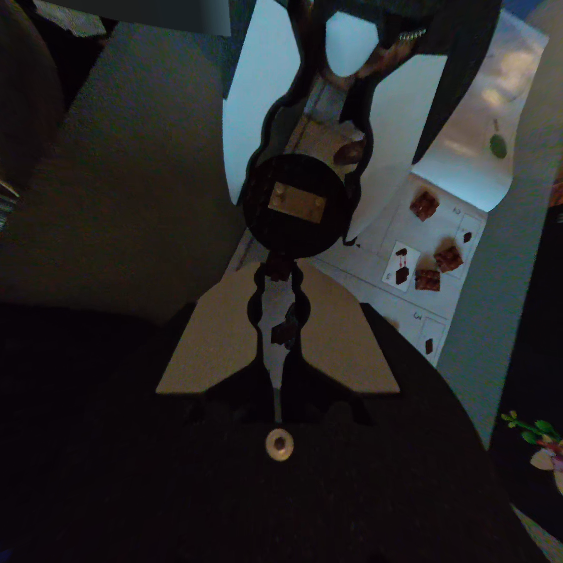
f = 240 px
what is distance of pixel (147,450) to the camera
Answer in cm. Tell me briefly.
Depth: 4.8 centimetres.
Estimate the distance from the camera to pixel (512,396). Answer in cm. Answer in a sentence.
The camera is 18.2 centimetres from pixel (512,396).
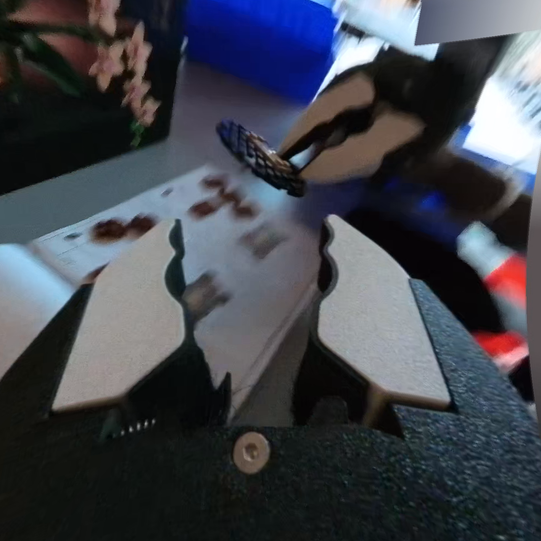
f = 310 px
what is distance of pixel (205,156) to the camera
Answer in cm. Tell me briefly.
Depth: 34.9 centimetres.
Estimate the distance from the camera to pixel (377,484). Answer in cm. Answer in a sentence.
The camera is 5.1 centimetres from pixel (377,484).
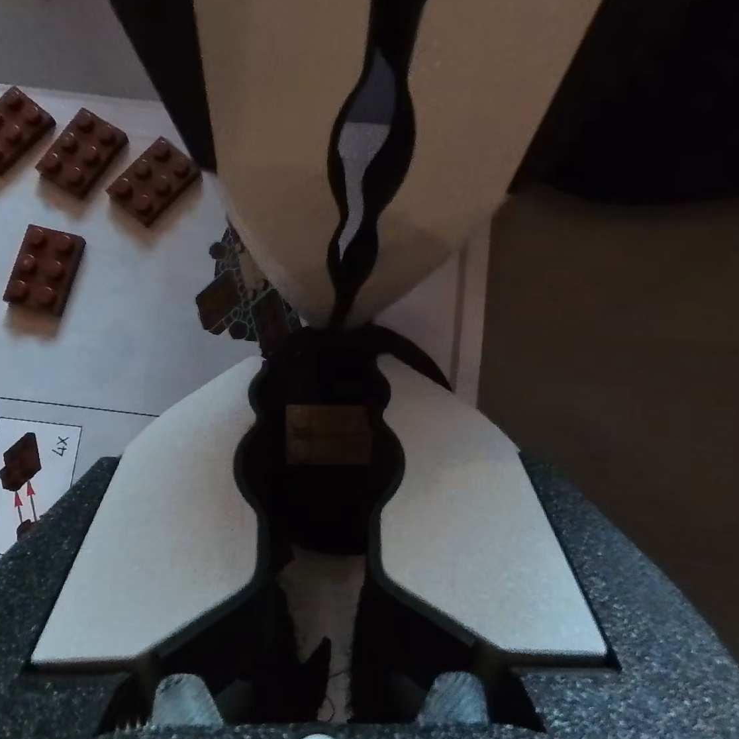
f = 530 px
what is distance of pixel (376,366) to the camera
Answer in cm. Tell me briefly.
Depth: 12.0 centimetres.
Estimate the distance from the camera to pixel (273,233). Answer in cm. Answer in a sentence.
The camera is 10.9 centimetres from pixel (273,233).
